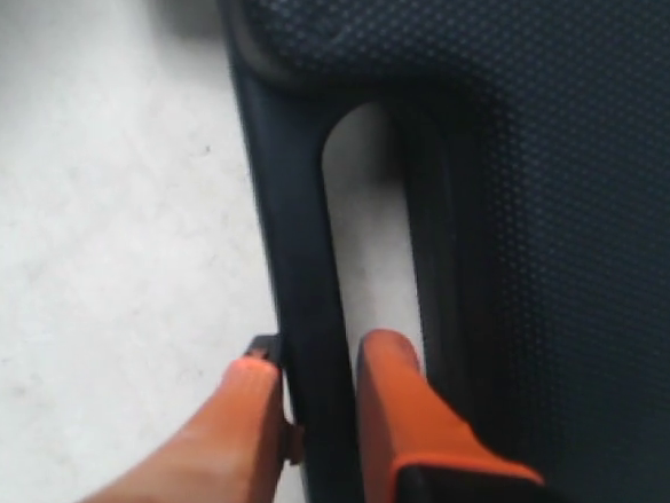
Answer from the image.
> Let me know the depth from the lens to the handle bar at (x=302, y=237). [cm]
10.3 cm.
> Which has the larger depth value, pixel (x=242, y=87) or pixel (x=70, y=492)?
Pixel (x=70, y=492).
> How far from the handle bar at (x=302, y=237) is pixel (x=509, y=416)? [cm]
5.4 cm.
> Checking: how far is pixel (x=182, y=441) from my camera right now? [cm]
7.8 cm.
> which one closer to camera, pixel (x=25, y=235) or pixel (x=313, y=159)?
Pixel (x=313, y=159).
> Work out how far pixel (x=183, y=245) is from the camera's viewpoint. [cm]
13.9 cm.
